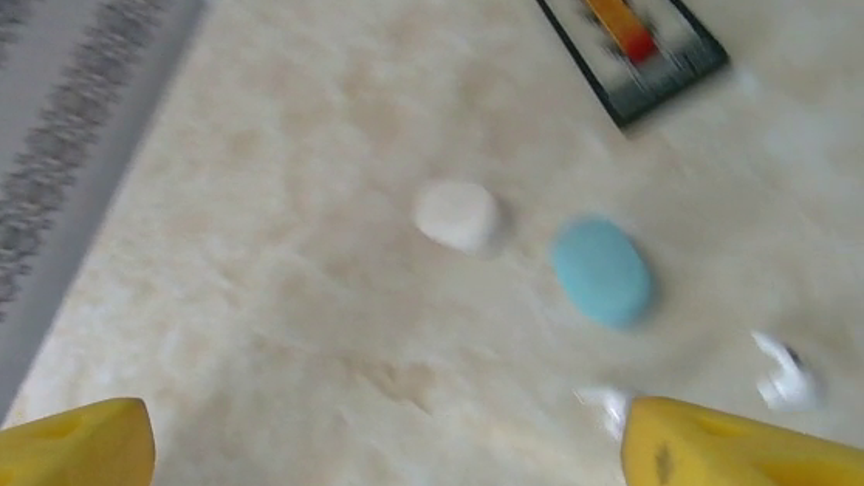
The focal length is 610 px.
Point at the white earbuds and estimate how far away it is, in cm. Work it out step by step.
Pixel: (784, 373)
Edges: (786, 343), (790, 410)
Size in pixels = √((790 - 786)² + (410 - 343)²) = 67 px
Actual size ≈ 2.8 cm
Depth = focal length · actual size / size in pixels = 610 · 2.8 / 67 = 25.5 cm
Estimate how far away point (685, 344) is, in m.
0.290
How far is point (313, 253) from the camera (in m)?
0.481
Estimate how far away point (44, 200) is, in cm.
74.0
